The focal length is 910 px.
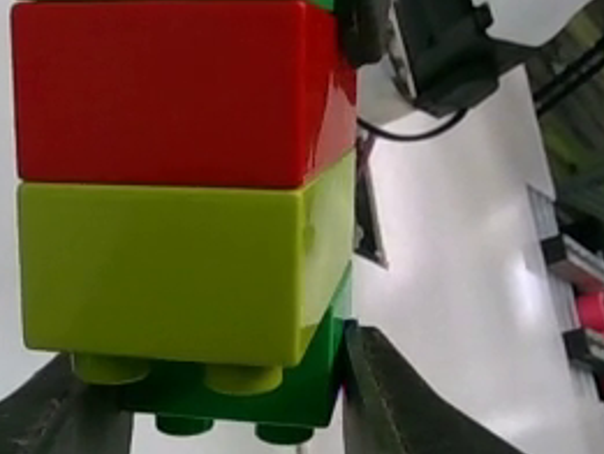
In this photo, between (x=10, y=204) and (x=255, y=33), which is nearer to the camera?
(x=255, y=33)

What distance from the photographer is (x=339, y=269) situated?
0.420ft

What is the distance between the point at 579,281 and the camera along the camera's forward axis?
104.9 cm

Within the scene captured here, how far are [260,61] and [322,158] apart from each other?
0.02 m

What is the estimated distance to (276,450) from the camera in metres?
0.49

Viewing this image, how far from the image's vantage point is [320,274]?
0.11m

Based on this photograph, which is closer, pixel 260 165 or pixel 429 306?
pixel 260 165

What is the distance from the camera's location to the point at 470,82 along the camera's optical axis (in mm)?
539

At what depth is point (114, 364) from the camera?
105 millimetres

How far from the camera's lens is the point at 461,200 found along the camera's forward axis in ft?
2.76

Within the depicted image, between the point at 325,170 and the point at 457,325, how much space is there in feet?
2.12

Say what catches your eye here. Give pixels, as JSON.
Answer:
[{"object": "dark green brick", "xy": [274, 399]}]

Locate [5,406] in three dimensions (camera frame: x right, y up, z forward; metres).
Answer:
(-0.035, -0.021, 0.105)

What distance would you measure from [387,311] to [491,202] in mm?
311

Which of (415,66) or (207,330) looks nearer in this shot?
(207,330)

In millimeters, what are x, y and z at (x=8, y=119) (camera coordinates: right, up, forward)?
(-131, 48, 402)

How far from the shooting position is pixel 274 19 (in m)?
0.09
